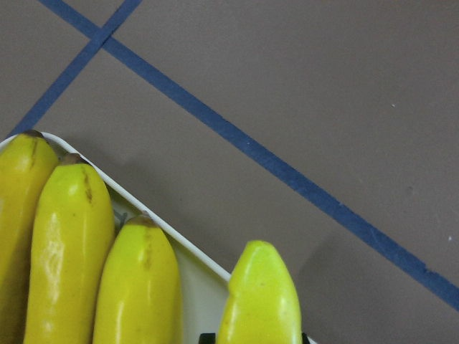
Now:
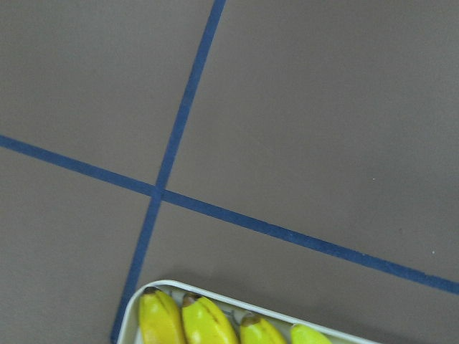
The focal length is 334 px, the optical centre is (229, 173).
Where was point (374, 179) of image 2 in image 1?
[391, 106]
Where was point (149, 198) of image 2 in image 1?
[88, 40]
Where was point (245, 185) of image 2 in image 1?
[212, 62]
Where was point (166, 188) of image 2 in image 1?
[113, 35]
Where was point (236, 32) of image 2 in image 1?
out of view
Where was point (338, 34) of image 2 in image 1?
out of view
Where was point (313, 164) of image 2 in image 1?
[313, 62]
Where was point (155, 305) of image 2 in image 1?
[17, 150]
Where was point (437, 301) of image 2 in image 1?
[431, 313]
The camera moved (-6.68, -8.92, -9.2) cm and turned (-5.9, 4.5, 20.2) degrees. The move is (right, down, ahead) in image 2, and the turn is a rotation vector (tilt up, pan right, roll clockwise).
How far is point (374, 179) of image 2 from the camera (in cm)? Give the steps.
Same point in image 1: (391, 106)
Lens distortion: small
With the camera's turn undone = (391, 106) rotated by (5.9, -4.5, -20.2) degrees = (326, 25)
Disparity in y = 25 - 179 = -154 px
Pixels from centre = 25 - 173 = -148 px
Depth = (focal length * move down - pixels from centre * move ahead) / disparity = (334 * (-8.92) - (-148) * (-9.2)) / (-154) = (-2979.28 - 1361.6) / (-154) = -4340.88 / (-154) = 28.2 cm
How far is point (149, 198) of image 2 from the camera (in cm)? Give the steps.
Same point in image 1: (88, 40)
Lens distortion: small
With the camera's turn undone = (88, 40) rotated by (5.9, -4.5, -20.2) degrees = (2, 60)
Disparity in x = 2 - 149 = -147 px
Pixels from centre = 2 - 229 = -227 px
Depth = (focal length * move right - pixels from centre * move ahead) / disparity = (334 * (-6.68) - (-227) * (-9.2)) / (-147) = (-2231.12 - 2088.4) / (-147) = -4319.52 / (-147) = 29.4 cm
